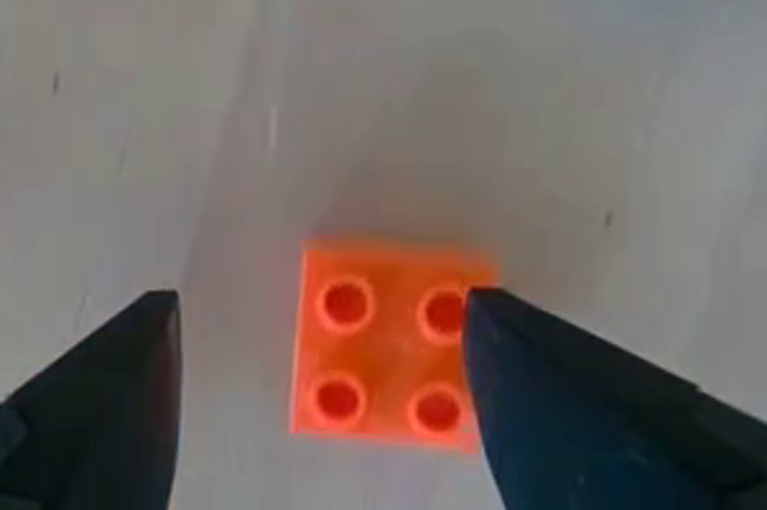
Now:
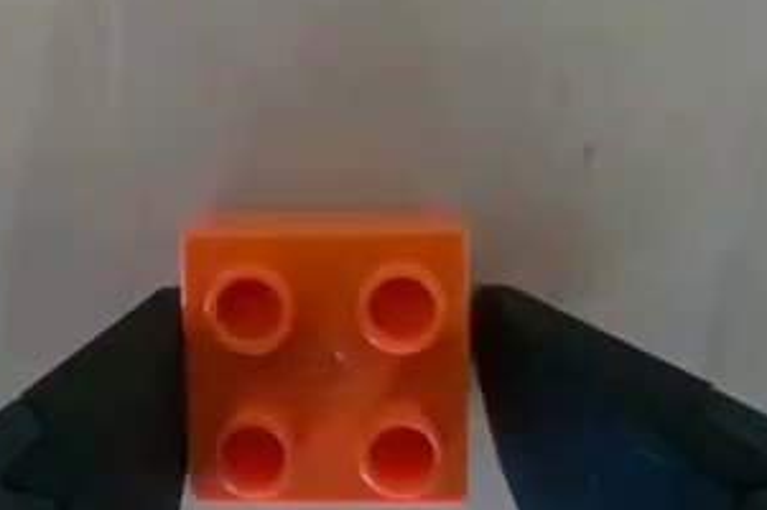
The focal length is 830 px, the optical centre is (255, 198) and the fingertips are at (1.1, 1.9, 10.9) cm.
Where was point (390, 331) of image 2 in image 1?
[438, 329]
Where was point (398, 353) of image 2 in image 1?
[442, 344]
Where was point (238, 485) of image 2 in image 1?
[325, 420]
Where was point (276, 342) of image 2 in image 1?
[361, 327]
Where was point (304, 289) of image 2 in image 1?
[384, 294]
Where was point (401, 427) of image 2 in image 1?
[439, 392]
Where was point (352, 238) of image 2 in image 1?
[422, 264]
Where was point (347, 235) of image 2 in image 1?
[419, 262]
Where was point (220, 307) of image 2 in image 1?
[326, 300]
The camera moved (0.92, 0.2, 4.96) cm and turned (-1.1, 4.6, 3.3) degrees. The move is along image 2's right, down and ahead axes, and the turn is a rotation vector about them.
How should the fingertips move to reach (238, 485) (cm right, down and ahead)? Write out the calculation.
Same point in image 1: (325, 420)
Lens distortion: small
With the camera's turn undone = (325, 420) rotated by (1.1, -4.6, -3.3) degrees = (270, 400)
Parallax in y = 400 - 485 = -85 px
Pixels from centre = 400 - 198 = 202 px
Depth = (focal length · move down - pixels from centre · move ahead) / parallax = (830 · 0.2 - 202 · 4.96) / (-85) = (166 - 1001.92) / (-85) = -835.92 / (-85) = 9.8 cm
Right of the camera = (x - centre x) · depth / focal length = (238 - 255) · 9.8 / 830 = -0.2 cm
Down from the camera = (y - centre y) · depth / focal length = (485 - 198) · 9.8 / 830 = 3.4 cm
From the fingertips = (right, down, depth) - fingertips = (-0.2, 3.4, 9.8) - (1.1, 1.9, 10.9) = (-1.3, 1.5, -1.1) cm
Would closing now pinch that exact spot? maybe
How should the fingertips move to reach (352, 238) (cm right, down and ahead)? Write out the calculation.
Same point in image 1: (422, 264)
Lens distortion: small
With the camera's turn undone = (422, 264) rotated by (1.1, -4.6, -3.3) degrees = (356, 240)
Parallax in x = 356 - 352 = 4 px, too small to triangulate
Depth ≈ 9.2 cm
Right of the camera = (x - centre x) · depth / focal length = (352 - 255) · 9.2 / 830 = 1.1 cm
Down from the camera = (y - centre y) · depth / focal length = (238 - 198) · 9.2 / 830 = 0.4 cm
From the fingertips = (right, down, depth) - fingertips = (1.1, 0.4, 9.2) - (1.1, 1.9, 10.9) = (0.0, -1.5, -1.7) cm
Would closing now pinch that exact spot? no
